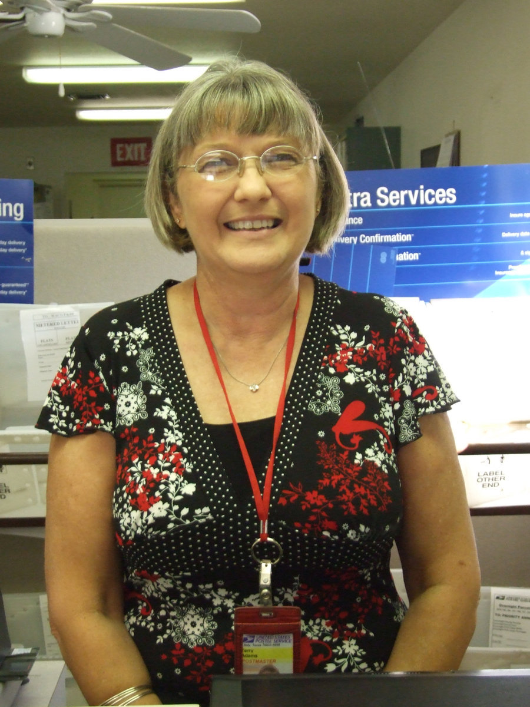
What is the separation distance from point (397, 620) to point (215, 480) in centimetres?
35

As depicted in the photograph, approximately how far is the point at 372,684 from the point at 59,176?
947 cm

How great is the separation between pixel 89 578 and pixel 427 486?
0.52 metres

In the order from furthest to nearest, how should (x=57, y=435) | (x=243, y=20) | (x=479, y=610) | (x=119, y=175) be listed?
1. (x=119, y=175)
2. (x=243, y=20)
3. (x=479, y=610)
4. (x=57, y=435)

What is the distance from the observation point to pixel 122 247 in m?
1.88

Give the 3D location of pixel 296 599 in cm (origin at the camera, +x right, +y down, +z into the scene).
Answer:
(4, 35, 97)

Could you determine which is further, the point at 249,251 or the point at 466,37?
the point at 466,37

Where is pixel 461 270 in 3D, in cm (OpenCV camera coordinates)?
(53, -23, 186)

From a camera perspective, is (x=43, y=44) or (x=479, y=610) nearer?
(x=479, y=610)

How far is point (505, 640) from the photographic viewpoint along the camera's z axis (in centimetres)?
163

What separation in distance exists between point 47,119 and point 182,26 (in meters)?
5.53

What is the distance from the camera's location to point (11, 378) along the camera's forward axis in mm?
1667

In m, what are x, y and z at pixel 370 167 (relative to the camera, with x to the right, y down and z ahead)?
(0.86, -1.52, 5.62)

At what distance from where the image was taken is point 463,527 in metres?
1.07

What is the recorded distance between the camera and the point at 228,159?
40.4 inches

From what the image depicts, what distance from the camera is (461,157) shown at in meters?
4.77

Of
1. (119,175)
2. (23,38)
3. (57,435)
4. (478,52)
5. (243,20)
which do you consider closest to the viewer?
(57,435)

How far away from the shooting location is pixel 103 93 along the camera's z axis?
7.16m

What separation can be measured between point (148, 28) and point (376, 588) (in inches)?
206

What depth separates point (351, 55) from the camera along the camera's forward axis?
19.5 ft

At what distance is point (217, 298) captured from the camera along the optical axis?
1105mm

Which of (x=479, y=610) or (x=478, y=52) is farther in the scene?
(x=478, y=52)

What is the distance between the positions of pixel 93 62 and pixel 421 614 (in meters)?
6.20
